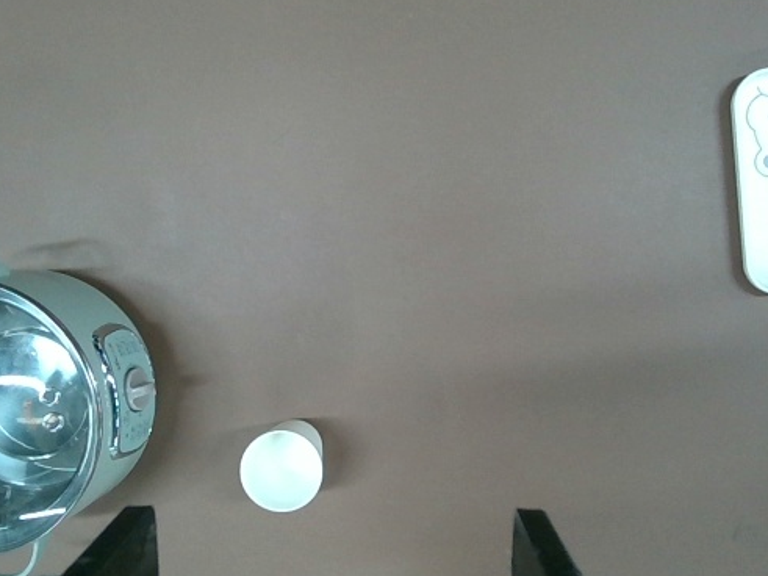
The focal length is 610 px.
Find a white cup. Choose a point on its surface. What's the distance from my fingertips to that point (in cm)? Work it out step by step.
Where the fingertips would meet: at (334, 541), depth ≈ 16.4 cm
White cup: at (282, 462), depth ≈ 55.6 cm
Forward = object depth - fingertip depth = 55.6 - 16.4 = 39.2 cm
Right of the fingertips ≈ -7.2 cm
Down from the fingertips ≈ 7.6 cm
Straight-line distance = sqrt(forward^2 + right^2 + down^2) = sqrt(39.2^2 + (-7.2)^2 + 7.6^2) = 40.6 cm
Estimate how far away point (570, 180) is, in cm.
60.8
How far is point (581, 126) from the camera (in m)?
0.603
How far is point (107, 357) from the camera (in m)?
0.523
